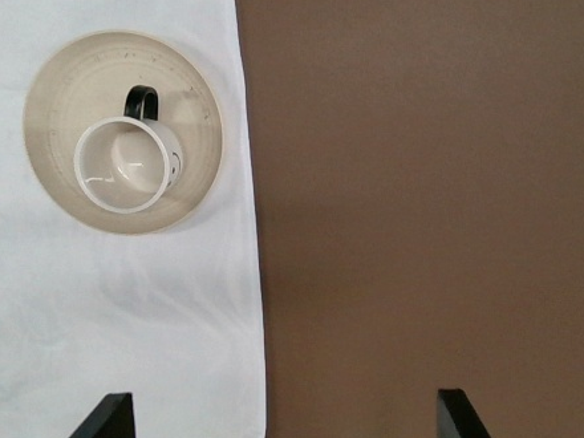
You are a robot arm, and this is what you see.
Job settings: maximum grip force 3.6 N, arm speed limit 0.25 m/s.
Judging from the image, how far is the mug at (128, 163) from the spot at pixel (442, 232) in centimeters? Digits only. Answer: 37.6
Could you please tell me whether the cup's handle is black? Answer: Yes, the cup's handle is black.
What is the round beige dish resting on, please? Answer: A white cloth
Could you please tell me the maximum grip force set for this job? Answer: The maximum grip force is set to 3.6 N.
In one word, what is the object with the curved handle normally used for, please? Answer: Drinking
Distance from camera to the plate at (67, 106): does it exceed 30 centimeters? (Y/N) Answer: Y.
Based on this photo, what's the distance between the spot at pixel (301, 234) and the plate at (67, 106) in centimeters? Digits only. Answer: 30.6
